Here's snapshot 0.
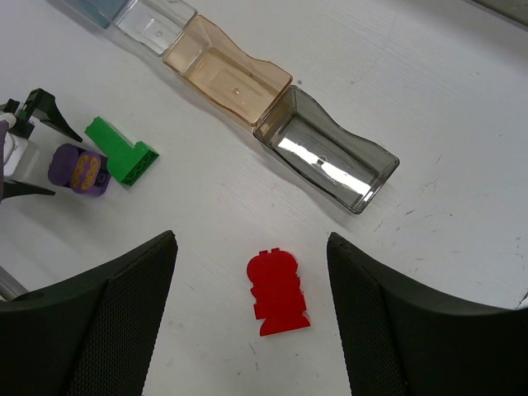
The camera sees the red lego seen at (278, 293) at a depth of 15.6 in.
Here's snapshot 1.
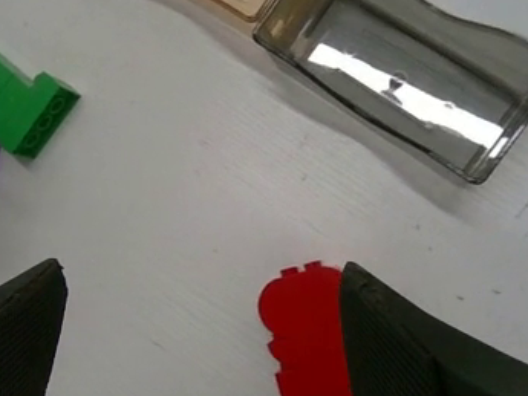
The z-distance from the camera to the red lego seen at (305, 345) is 14.8 in.
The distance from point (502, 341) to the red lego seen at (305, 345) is 4.9 in.
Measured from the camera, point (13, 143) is 17.0 in away.
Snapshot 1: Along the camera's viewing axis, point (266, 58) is 16.9 in out.
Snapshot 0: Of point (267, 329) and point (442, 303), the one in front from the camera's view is point (442, 303).
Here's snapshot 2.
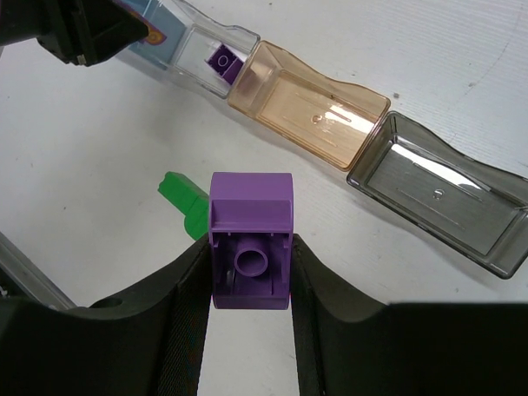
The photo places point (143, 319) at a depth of 2.5 in.
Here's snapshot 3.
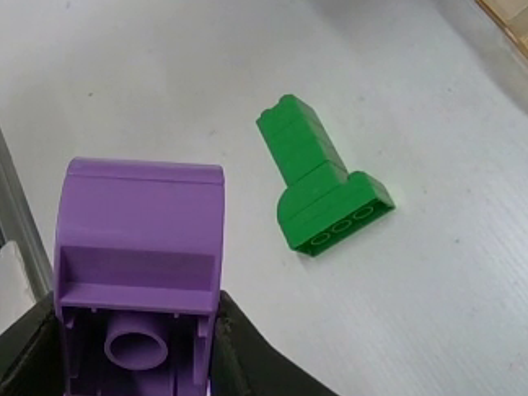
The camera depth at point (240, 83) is 19.9 in.
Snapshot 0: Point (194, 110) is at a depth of 18.7 in.
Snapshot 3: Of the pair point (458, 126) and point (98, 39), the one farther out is point (98, 39).
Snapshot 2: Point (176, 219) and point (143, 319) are 16.8 in apart.
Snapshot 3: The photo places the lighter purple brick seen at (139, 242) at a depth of 4.6 in.
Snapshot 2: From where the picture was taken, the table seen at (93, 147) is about 21.7 in away.
